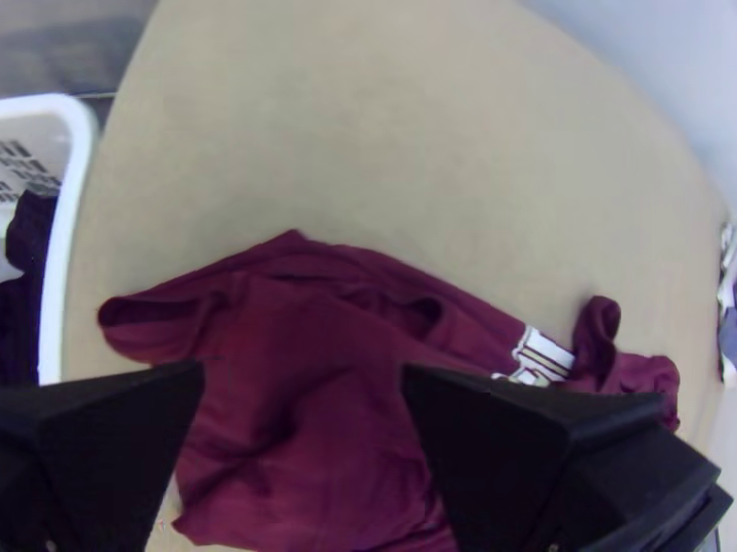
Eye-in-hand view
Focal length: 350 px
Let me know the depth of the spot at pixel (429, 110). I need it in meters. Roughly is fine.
0.23
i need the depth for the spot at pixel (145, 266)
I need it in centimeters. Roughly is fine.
17
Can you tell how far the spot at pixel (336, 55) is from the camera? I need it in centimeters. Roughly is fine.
21
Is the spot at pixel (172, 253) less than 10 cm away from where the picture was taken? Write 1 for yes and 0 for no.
0
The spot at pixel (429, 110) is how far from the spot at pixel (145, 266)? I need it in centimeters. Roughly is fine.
22
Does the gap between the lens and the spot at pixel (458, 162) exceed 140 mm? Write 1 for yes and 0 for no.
1
